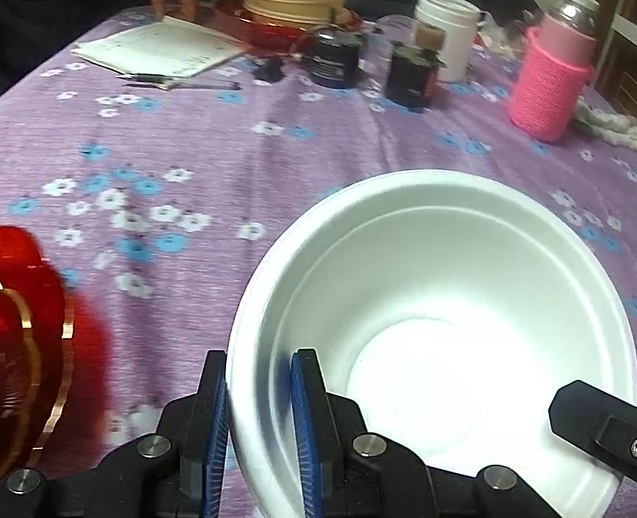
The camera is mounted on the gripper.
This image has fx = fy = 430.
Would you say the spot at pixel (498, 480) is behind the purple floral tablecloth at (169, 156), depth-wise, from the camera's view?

no

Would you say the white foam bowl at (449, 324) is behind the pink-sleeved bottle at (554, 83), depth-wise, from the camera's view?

no

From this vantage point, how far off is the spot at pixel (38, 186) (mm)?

289 millimetres, roughly.

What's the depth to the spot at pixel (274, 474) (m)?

It's about 0.095 metres away.

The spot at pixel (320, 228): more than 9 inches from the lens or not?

no

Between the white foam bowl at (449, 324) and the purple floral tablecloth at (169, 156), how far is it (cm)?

26.9 centimetres or so.

